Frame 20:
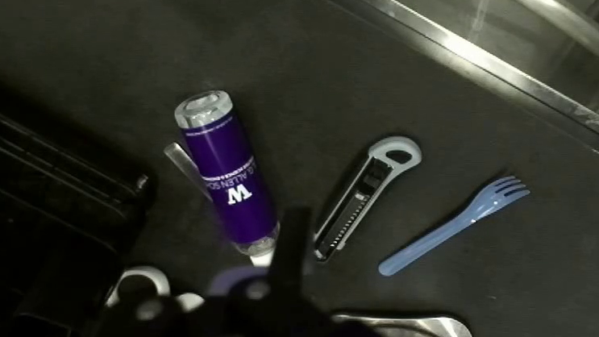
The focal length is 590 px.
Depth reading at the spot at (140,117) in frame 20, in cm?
61
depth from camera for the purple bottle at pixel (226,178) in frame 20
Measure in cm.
55
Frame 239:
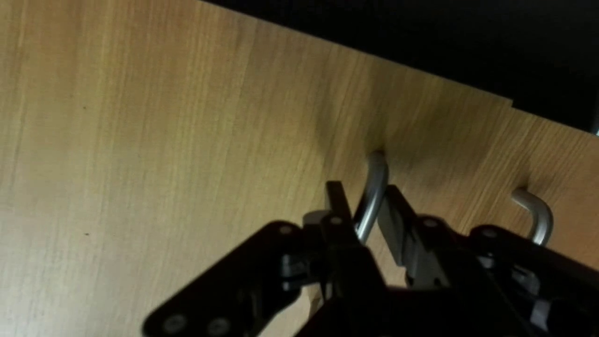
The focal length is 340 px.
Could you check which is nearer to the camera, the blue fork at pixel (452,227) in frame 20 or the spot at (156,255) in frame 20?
blue fork at pixel (452,227) in frame 20
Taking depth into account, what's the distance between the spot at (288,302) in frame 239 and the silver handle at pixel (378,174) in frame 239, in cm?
7
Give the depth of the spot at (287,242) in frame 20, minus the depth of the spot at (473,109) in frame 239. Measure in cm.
-4
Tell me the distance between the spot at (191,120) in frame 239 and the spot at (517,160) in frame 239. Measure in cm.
17
